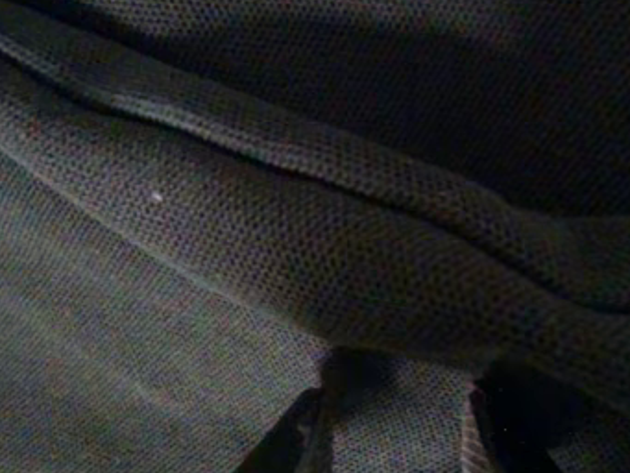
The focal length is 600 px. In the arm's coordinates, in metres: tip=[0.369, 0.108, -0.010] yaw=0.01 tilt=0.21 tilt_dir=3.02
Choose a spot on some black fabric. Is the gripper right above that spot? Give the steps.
Black fabric: at (100, 218)
Spot straight below the gripper: (404, 421)
Gap right in the picture ≈ -0.045 m
Gap up in the picture ≈ 0.034 m
Picture right, in the arm's axes = (cos(yaw), sin(yaw)) = (cos(0.01), sin(0.01)) = (1.000, 0.010)
Picture up, in the arm's axes = (-sin(yaw), cos(yaw)) = (-0.010, 1.000)
Move = gap right × picture right + gap up × picture up = -0.045 × (1.000, 0.010) + 0.034 × (-0.010, 1.000) = (-0.045, 0.034) m
Goal = tip + move = (0.369, 0.108) + (-0.045, 0.034) = (0.324, 0.142) m
Distance to move = √((-0.045)² + 0.034²) = 0.056 m
Lined up (within 0.02 m)? 0.056 ≥ 0.02, so no
